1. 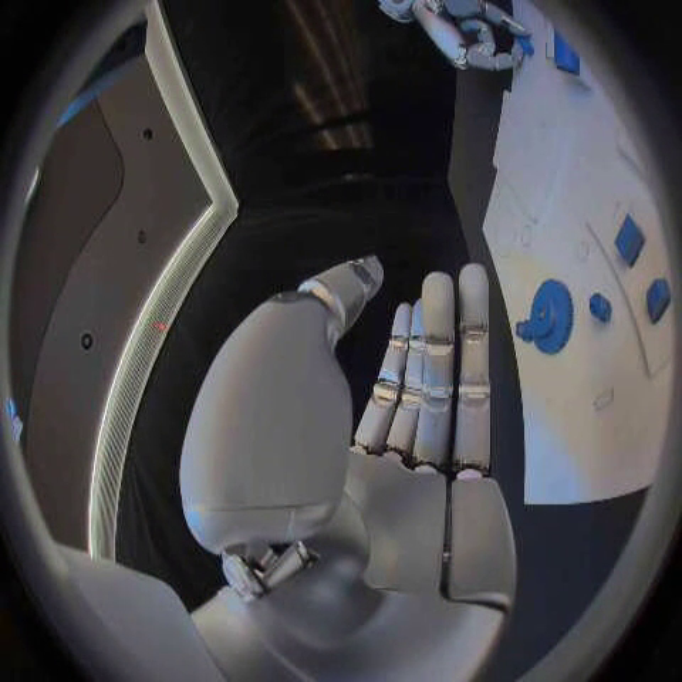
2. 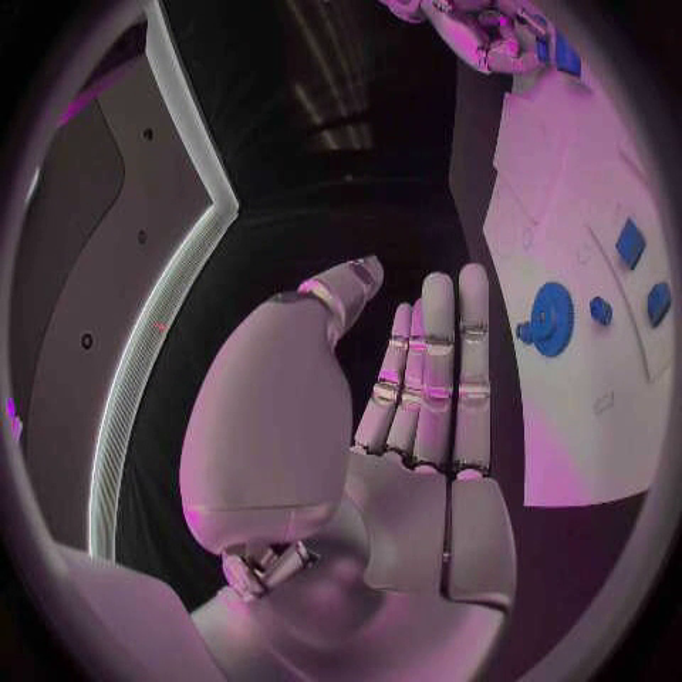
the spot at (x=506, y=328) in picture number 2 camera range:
234 millimetres.
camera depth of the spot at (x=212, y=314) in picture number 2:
806 millimetres.
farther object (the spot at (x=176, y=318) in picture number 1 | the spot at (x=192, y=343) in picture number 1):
The spot at (x=176, y=318) in picture number 1.
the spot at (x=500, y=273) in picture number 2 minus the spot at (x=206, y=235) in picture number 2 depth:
-828 millimetres.
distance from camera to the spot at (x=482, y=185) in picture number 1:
293 millimetres.
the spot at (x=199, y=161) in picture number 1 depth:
1015 millimetres.
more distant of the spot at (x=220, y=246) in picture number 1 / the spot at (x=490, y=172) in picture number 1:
The spot at (x=220, y=246) in picture number 1.
